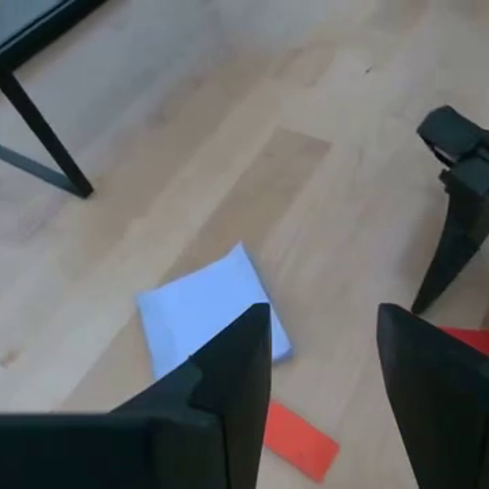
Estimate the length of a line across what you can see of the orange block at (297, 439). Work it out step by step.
Actual span ≈ 2.0 cm
Edge pixels: (284, 458), (308, 424)
Span in pixels = √((308 - 284)² + (458 - 424)²) = 42 px
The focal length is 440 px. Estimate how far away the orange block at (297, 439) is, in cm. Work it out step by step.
Depth = focal length · actual span / span in pixels = 440 · 2.0 / 42 = 21.0 cm
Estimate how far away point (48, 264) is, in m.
0.303
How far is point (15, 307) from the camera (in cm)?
28.6
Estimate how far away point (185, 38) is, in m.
0.445
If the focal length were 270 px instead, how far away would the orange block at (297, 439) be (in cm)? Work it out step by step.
Depth = focal length · actual span / span in pixels = 270 · 2.0 / 42 = 12.9 cm
